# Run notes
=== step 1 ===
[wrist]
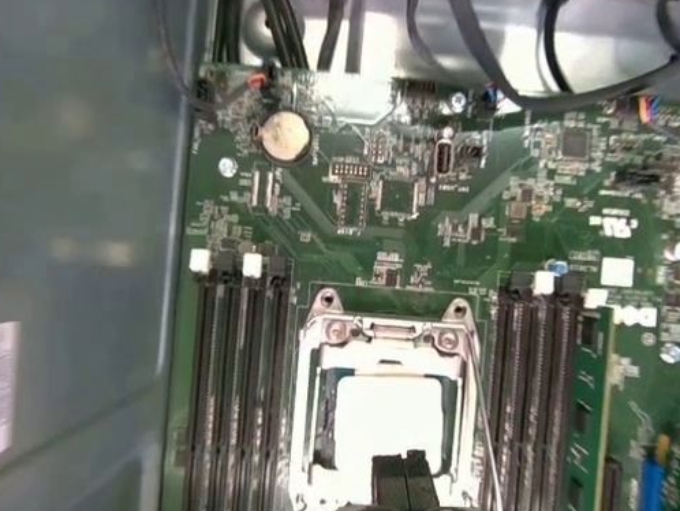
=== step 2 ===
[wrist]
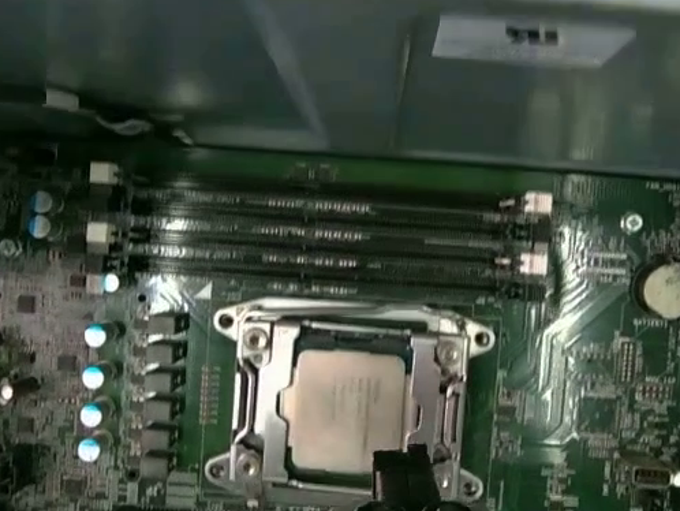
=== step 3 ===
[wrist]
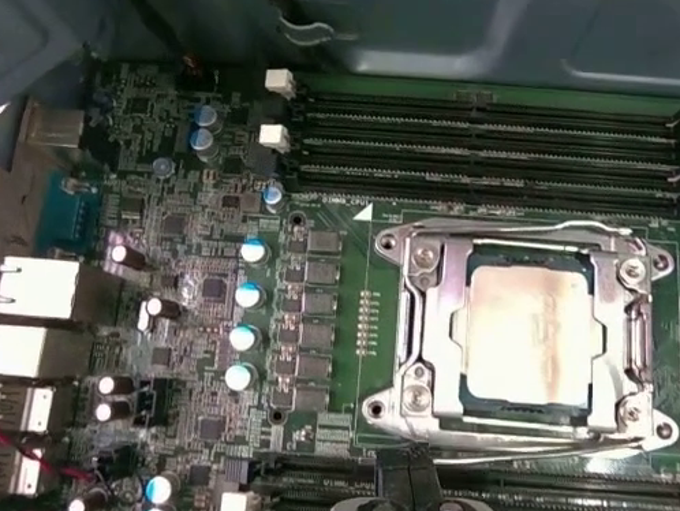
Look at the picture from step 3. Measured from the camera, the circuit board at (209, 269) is 0.188 m away.
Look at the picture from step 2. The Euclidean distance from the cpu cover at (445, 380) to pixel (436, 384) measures 0.004 m.
